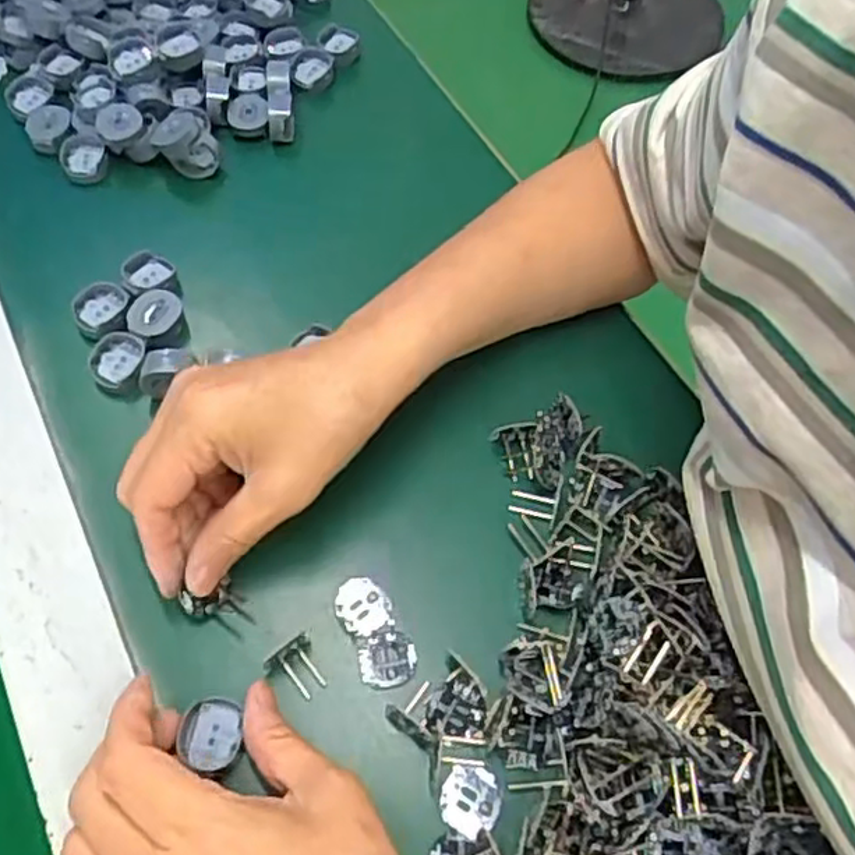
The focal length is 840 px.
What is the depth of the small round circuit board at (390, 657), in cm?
35.5
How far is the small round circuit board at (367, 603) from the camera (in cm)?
36.7
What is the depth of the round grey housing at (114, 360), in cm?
42.4
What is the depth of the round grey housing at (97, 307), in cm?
43.9
